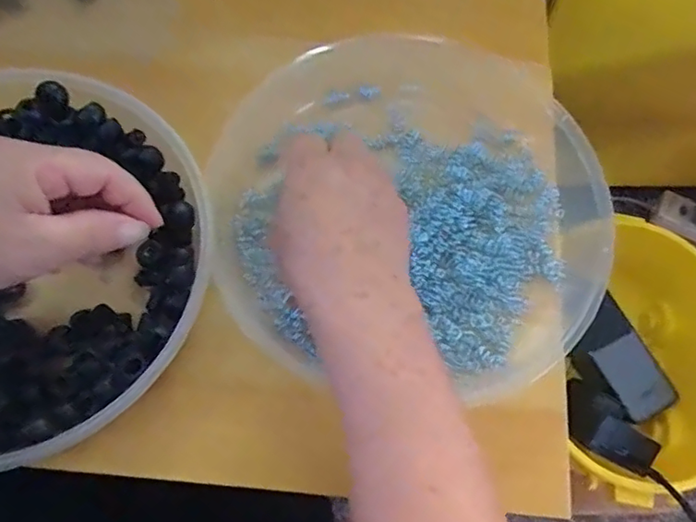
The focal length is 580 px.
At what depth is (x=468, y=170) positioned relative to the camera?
381 millimetres

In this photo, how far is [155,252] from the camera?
34.8 cm

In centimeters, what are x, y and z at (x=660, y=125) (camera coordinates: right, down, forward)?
(51.0, -22.1, 94.4)

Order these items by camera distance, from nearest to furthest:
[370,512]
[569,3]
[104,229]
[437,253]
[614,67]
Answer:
1. [370,512]
2. [104,229]
3. [437,253]
4. [569,3]
5. [614,67]

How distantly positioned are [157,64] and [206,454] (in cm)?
42.0

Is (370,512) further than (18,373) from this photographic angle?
No

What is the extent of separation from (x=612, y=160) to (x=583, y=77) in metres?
0.175

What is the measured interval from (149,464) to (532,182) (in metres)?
0.293

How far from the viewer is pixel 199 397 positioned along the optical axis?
33.3 centimetres

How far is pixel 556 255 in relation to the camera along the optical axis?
0.364 metres

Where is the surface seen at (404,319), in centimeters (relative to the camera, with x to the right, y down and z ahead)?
(2.6, 2.7, 26.6)

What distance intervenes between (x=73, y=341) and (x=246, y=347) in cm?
9.8

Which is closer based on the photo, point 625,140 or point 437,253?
point 437,253

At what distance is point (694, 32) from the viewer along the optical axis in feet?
2.824

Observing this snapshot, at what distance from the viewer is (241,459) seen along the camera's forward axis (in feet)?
1.109

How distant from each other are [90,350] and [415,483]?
20.0cm

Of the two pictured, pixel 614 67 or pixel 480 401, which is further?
pixel 614 67

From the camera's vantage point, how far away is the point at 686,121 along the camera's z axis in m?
0.939

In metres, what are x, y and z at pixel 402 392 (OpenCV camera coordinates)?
(0.023, 0.056, 0.246)

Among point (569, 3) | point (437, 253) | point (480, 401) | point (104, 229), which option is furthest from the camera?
point (569, 3)

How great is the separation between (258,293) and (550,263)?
0.182m

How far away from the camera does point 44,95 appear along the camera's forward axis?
36.4cm

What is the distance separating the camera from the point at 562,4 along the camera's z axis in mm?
796
